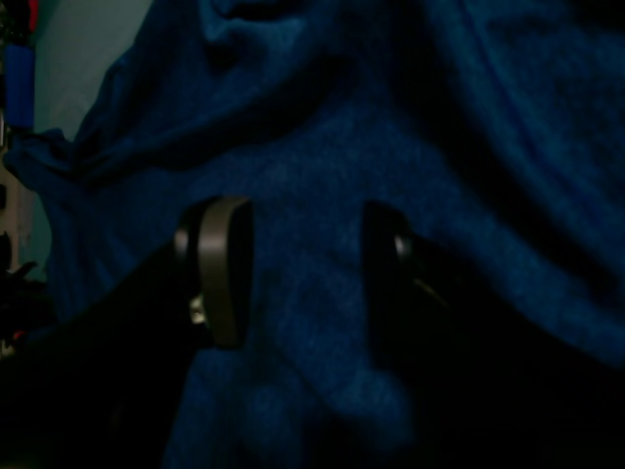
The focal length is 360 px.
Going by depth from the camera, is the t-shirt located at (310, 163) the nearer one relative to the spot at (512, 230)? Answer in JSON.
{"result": false}
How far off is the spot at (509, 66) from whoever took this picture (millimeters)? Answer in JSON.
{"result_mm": 94}
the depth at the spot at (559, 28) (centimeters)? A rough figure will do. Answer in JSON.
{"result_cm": 9}
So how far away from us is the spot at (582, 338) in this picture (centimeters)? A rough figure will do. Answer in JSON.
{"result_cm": 9}
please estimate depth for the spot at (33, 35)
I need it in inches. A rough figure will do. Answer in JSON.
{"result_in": 20}
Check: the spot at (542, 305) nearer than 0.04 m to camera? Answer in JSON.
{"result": false}
